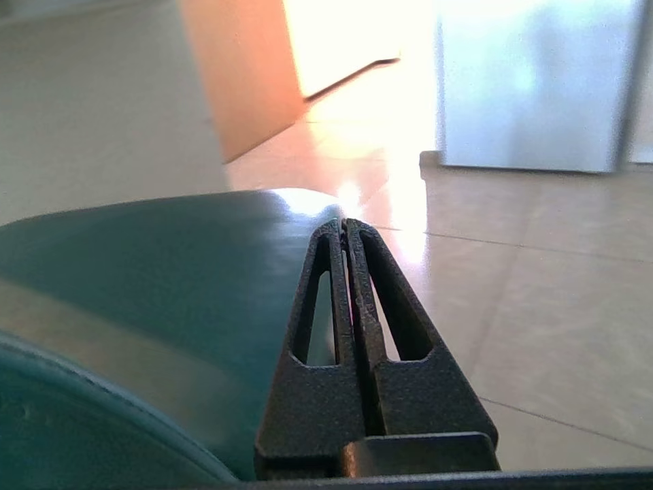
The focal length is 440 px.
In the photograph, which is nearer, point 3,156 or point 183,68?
point 3,156

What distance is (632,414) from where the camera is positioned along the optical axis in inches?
32.63

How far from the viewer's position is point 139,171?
0.775m

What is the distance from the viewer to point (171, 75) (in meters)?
0.796

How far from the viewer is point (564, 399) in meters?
0.876

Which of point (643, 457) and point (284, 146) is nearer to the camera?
point (643, 457)

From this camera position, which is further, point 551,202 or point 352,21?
point 352,21

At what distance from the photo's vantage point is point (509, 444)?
0.809 metres

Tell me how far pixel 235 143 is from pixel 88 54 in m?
1.921

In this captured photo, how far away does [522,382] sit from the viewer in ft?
3.036

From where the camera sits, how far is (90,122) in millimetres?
682

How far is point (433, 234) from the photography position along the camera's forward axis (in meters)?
1.482

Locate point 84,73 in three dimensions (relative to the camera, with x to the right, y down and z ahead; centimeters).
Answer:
(-37.7, -26.7, 66.0)

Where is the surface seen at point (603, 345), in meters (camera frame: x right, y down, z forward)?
(0.606, 0.220, 0.975)

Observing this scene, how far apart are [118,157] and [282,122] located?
2.249m

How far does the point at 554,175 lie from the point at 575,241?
0.470m

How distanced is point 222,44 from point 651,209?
2.081m
